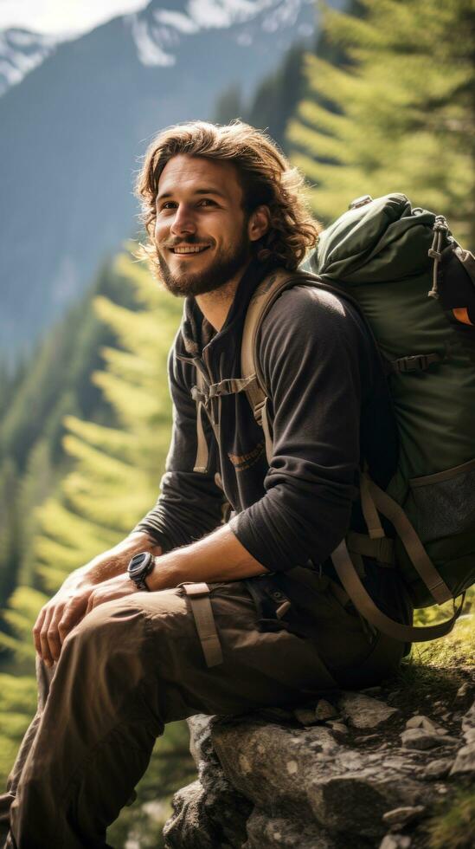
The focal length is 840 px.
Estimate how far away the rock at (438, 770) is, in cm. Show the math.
Edges: (420, 774), (452, 766)
Real span ≈ 8.2 cm
Span in pixels = √((452 - 420)² + (774 - 766)²) = 33 px
Depth = focal length · real span / span in pixels = 840 · 8.2 / 33 = 208.7 cm
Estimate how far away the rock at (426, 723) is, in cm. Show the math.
Edges: (406, 723), (446, 731)
Real span ≈ 11.3 cm
Span in pixels = √((446 - 406)² + (731 - 723)²) = 41 px
Depth = focal length · real span / span in pixels = 840 · 11.3 / 41 = 231.5 cm
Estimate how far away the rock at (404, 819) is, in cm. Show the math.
Edges: (384, 825), (425, 807)
Real span ≈ 10.4 cm
Span in pixels = √((425 - 384)² + (825 - 807)²) = 45 px
Depth = focal length · real span / span in pixels = 840 · 10.4 / 45 = 194.1 cm
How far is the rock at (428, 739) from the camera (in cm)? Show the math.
Edges: (400, 736), (456, 744)
Real span ≈ 15.0 cm
Span in pixels = √((456 - 400)² + (744 - 736)²) = 57 px
Depth = focal length · real span / span in pixels = 840 · 15.0 / 57 = 221.1 cm
